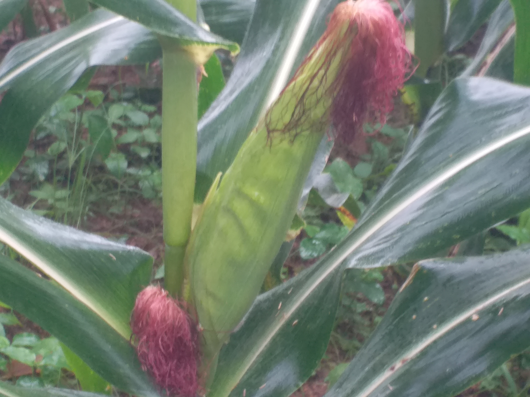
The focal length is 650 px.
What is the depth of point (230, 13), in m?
0.633
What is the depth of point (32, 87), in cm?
53.3
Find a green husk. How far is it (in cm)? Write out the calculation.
Pixel: (259, 197)
Edge pixels: (203, 364), (338, 30)
Size in the image = √((338 − 203)² + (364 − 30)²) = 360 px
Physical size ≈ 24.0 cm
Depth = focal length × physical size / size in the image = 650 × 24.0 / 360 = 43.3 cm
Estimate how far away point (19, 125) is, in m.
0.524
